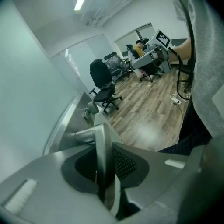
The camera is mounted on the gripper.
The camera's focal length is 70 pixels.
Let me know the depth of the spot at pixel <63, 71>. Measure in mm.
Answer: 1771
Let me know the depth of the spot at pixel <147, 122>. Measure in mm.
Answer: 1006
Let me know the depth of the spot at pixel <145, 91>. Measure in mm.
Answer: 1474
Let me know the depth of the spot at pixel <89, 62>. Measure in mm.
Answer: 2192
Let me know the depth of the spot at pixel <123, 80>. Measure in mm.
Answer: 2422
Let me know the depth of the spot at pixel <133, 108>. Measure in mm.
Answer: 1338
